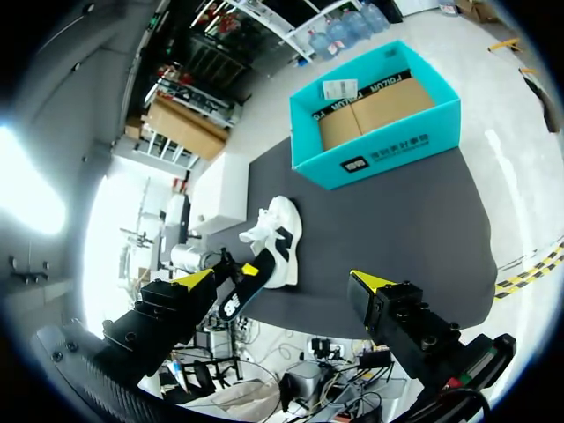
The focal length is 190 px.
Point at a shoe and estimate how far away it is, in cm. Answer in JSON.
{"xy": [277, 231], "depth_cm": 54.0}
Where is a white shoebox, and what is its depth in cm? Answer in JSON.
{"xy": [218, 209], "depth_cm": 70.0}
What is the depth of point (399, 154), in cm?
34.3
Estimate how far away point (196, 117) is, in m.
2.943
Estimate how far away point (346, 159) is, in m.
0.381
